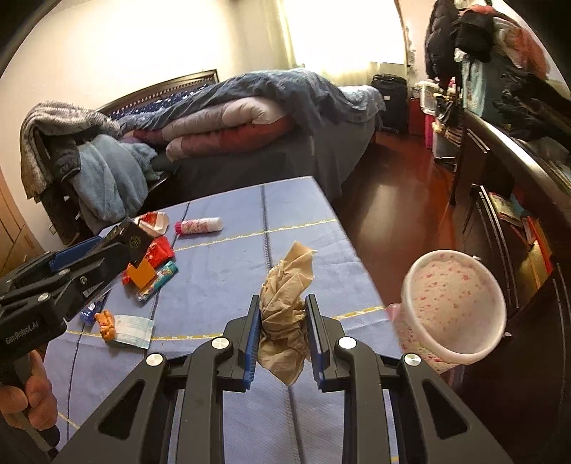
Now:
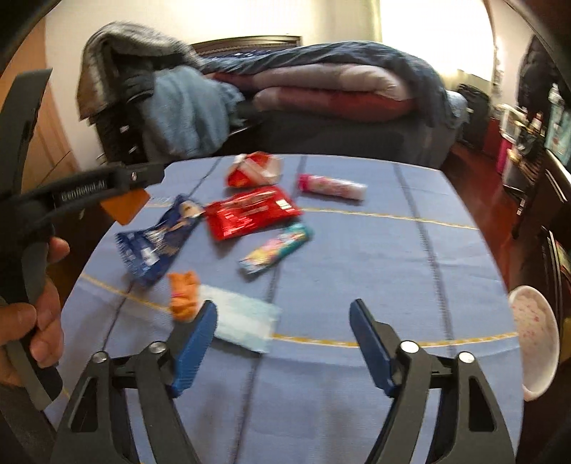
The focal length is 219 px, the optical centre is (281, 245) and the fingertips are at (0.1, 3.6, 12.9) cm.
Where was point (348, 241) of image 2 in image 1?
[204, 265]
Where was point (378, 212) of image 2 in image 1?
[231, 236]
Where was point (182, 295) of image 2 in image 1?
[105, 324]
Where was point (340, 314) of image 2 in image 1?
[193, 318]
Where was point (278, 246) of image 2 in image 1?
[155, 281]
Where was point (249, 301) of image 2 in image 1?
[138, 319]
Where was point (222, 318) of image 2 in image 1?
[124, 331]
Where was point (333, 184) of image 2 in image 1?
[197, 224]
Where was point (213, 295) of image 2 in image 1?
[121, 319]
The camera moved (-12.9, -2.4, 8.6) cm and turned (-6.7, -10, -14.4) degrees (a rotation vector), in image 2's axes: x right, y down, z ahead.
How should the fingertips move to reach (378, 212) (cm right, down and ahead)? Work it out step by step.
In image 1: (231, 236)
Lens distortion: too large to triangulate
Depth by eye ~ 25.3 cm
Right of the camera ~ 12.1 cm
Down from the camera ~ -4.1 cm
From the fingertips = (right, down, depth) - fingertips = (12.1, -4.1, 25.3) - (0.1, 3.6, 12.9) = (12.0, -7.7, 12.4) cm
Between the fingers? no
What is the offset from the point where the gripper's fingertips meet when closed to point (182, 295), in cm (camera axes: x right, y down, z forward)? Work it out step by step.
In image 1: (105, 324)
Lens distortion: too large to triangulate
Depth by eye ~ 16.1 cm
Right of the camera ~ -8.0 cm
Down from the camera ~ 4.1 cm
From the fingertips = (right, down, depth) - fingertips = (-8.0, 4.1, 16.1) - (0.1, 3.6, 12.9) = (-8.1, 0.5, 3.2) cm
Between the fingers? no
